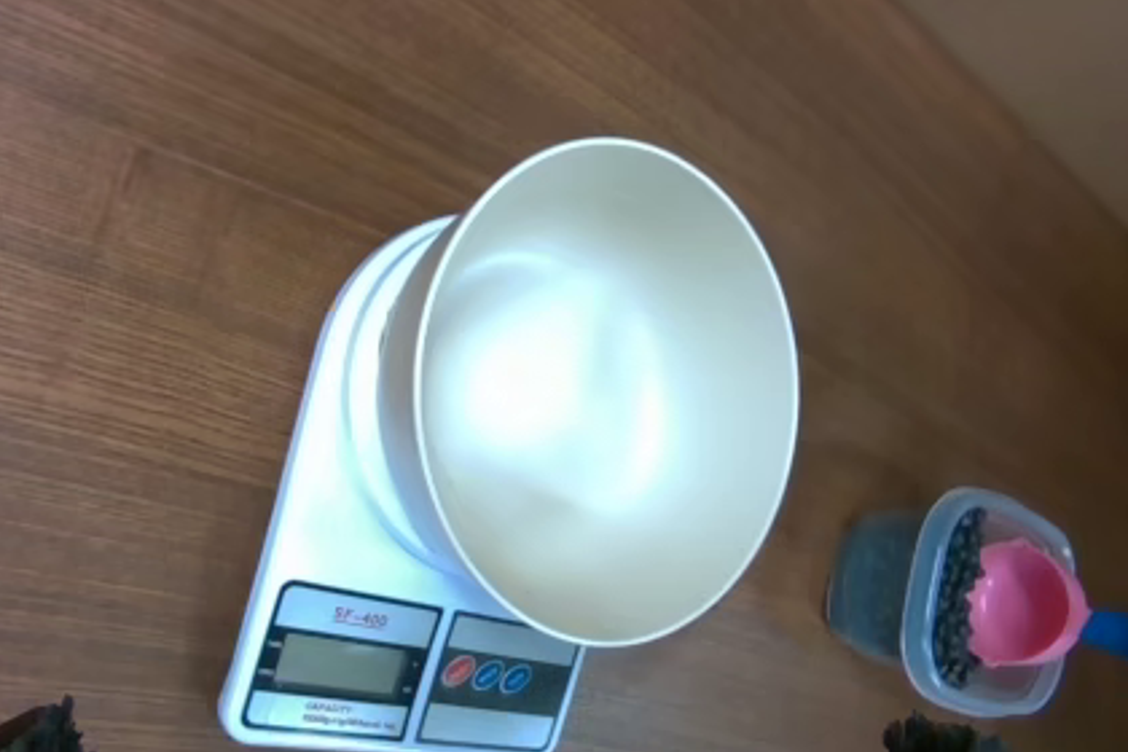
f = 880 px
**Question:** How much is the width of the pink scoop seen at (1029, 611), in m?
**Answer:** 0.065

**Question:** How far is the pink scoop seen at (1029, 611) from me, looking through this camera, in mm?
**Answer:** 487

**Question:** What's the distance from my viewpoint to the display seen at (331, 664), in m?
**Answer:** 0.324

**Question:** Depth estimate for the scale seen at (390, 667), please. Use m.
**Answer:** 0.337

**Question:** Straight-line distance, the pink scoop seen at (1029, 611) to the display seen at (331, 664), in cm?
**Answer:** 39.5

